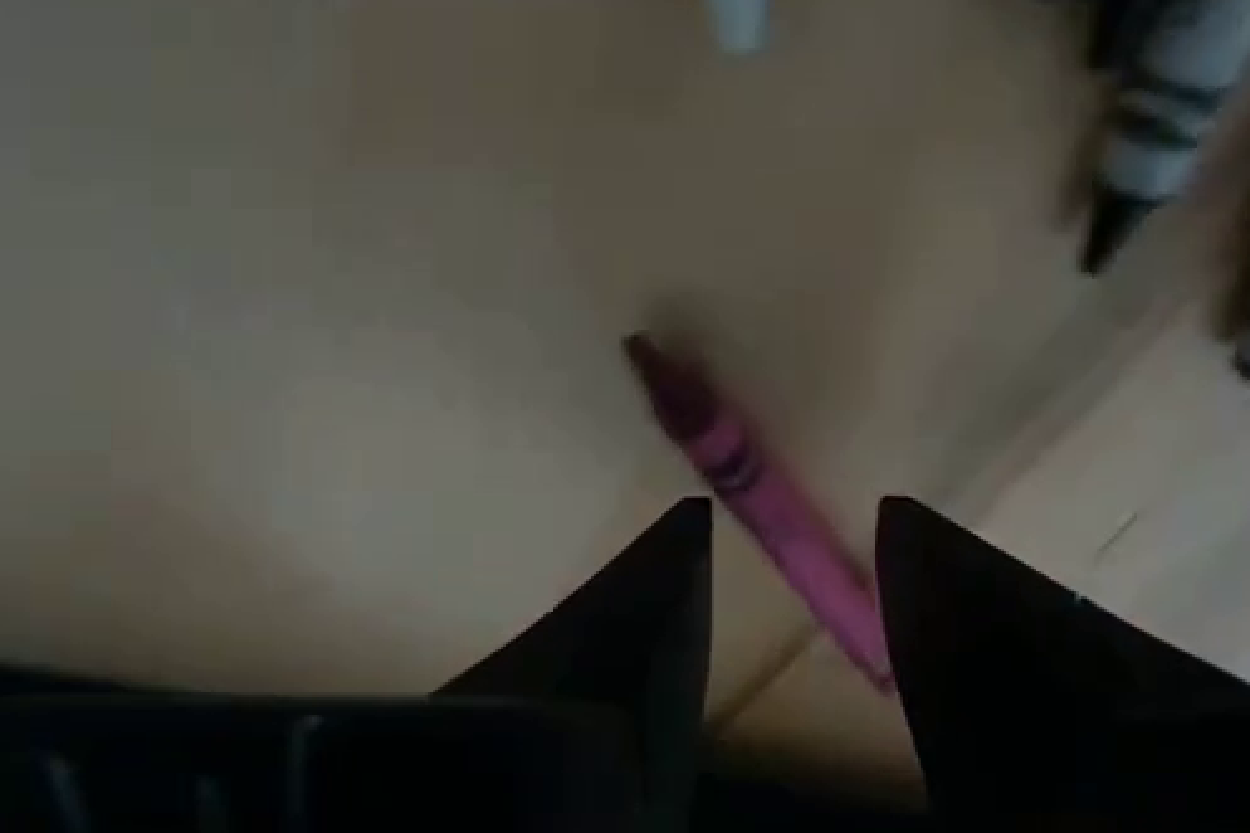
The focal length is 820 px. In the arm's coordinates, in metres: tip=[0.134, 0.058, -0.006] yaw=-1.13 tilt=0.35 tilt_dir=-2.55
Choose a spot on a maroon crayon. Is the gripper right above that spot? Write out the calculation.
Maroon crayon: pixel (753, 494)
Going straight down, the gripper lands at: (793, 477)
Error right in the image ≈ -0.006 m
Error up in the image ≈ -0.001 m
Image right, in the arm's axes = (cos(yaw), sin(yaw)) = (cos(-1.13), sin(-1.13)) = (0.427, -0.904)
Image up, in the arm's axes = (-sin(yaw), cos(yaw)) = (0.904, 0.427)
Move = error right · image right + error up · image up = -0.006 · (0.427, -0.904) + (-0.001) · (0.904, 0.427) = (-0.003, 0.005) m
New position = tip + move = (0.134, 0.058) + (-0.003, 0.005) = (0.131, 0.063) m
Distance to move = √((-0.003)² + 0.005²) = 0.006 m
Lined up (within 0.02 m)? 0.006 < 0.02, so yes
